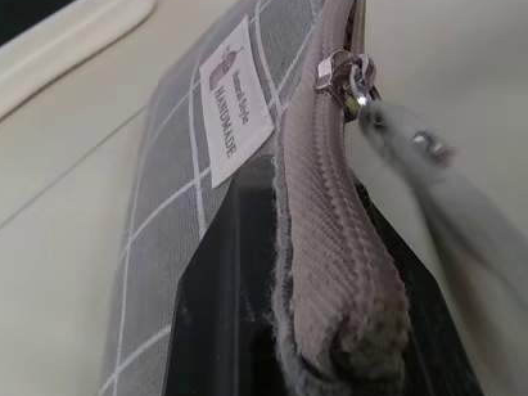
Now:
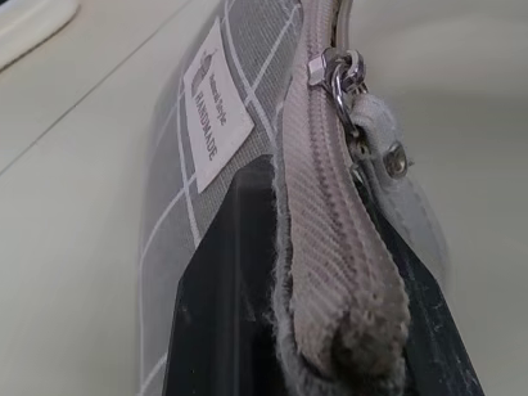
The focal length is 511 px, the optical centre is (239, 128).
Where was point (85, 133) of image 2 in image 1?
[134, 153]
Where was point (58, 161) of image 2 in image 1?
[101, 185]
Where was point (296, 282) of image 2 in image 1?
on the gripper
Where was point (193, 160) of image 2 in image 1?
moved
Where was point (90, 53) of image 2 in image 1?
[158, 57]
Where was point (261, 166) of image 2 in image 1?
on the gripper
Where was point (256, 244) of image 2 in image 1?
on the gripper
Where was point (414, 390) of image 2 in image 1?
on the gripper
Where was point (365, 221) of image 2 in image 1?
on the gripper
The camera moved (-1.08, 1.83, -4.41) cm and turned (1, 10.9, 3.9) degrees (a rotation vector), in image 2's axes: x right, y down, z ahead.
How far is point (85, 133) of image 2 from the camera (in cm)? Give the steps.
Match in image 1: (134, 153)
Lens distortion: small
Corrected for the turn = (134, 153) rotated by (-1, -10.9, -3.9) degrees = (30, 175)
Parallax in x = 30 - 85 = -55 px
Pixels from centre = 30 - 239 = -209 px
Depth = (focal length · move right - pixels from centre · move ahead) / parallax = (511 · (-1.08) - (-209) · (-4.41)) / (-55) = (-551.88 - 921.69) / (-55) = -1473.57 / (-55) = 26.8 cm
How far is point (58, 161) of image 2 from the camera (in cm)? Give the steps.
Match in image 1: (101, 185)
Lens distortion: small
Corrected for the turn = (101, 185) rotated by (-1, -10.9, -3.9) degrees = (-6, 212)
Parallax in x = -6 - 58 = -64 px
Pixels from centre = -6 - 239 = -245 px
Depth = (focal length · move right - pixels from centre · move ahead) / parallax = (511 · (-1.08) - (-245) · (-4.41)) / (-64) = (-551.88 - 1080.45) / (-64) = -1632.33 / (-64) = 25.5 cm
